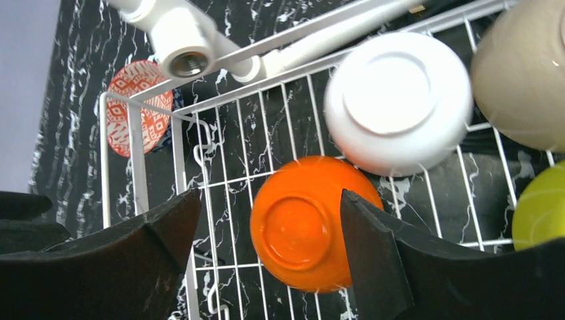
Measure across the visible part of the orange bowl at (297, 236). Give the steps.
Real span ~ 10.3 cm
Edges: (286, 283), (336, 159)
Span in the image = sqrt((336 - 286)**2 + (283 - 159)**2) = 134 px
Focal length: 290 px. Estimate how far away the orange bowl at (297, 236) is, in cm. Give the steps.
Distance from the camera = focal length * real span / span in the image = 290 * 10.3 / 134 = 22.3 cm
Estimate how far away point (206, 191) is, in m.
0.36
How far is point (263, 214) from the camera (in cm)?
21.9
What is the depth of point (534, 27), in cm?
15.5
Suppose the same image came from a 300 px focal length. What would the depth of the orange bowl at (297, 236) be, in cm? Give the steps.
Distance from the camera = focal length * real span / span in the image = 300 * 10.3 / 134 = 23.1 cm
